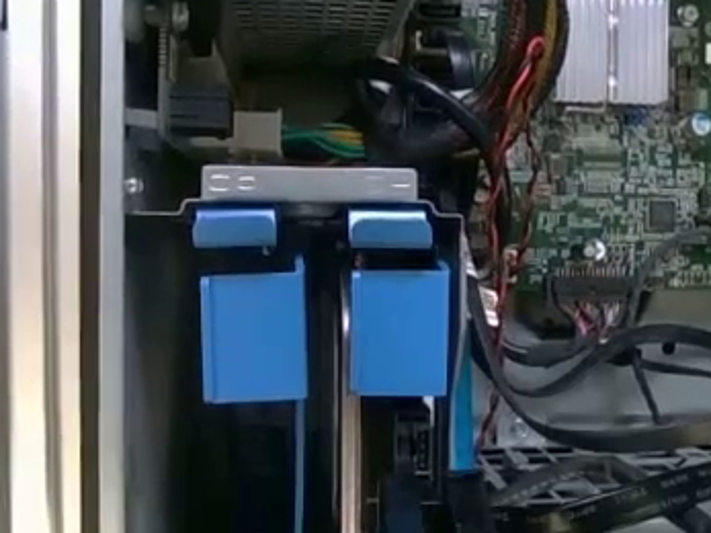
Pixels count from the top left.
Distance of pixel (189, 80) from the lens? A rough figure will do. 7in
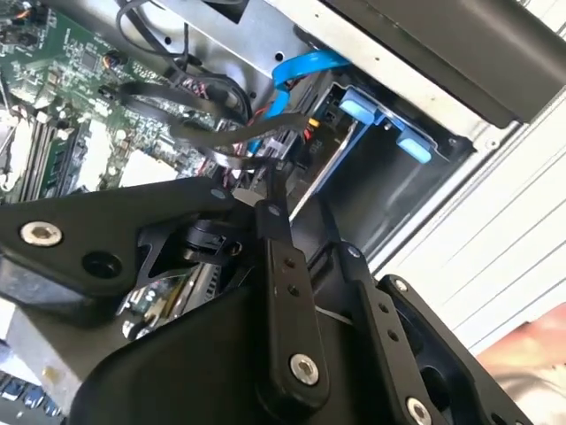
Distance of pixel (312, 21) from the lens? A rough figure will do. 5in
